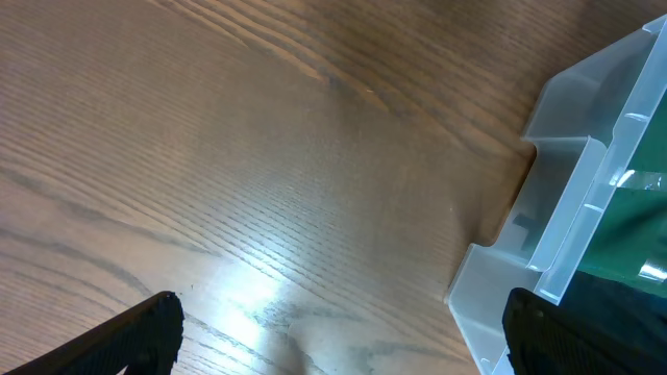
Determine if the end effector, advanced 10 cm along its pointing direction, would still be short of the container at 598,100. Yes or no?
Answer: Yes
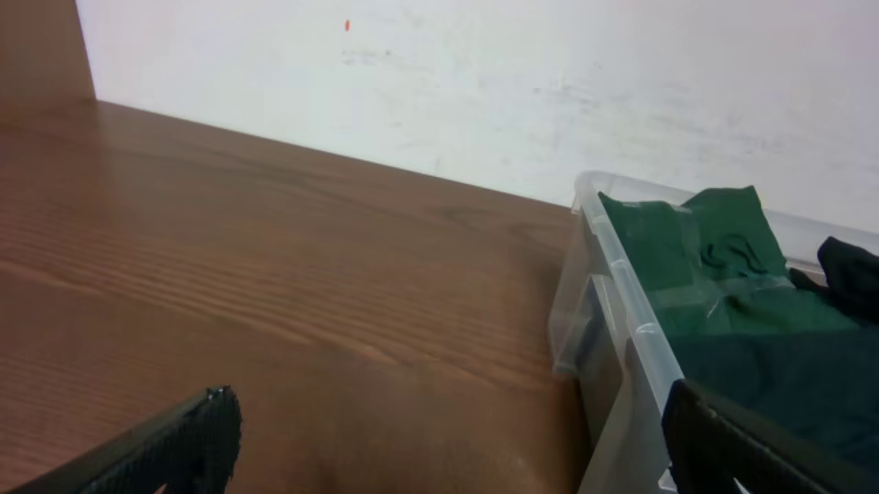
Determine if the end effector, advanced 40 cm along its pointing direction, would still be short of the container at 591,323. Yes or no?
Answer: No
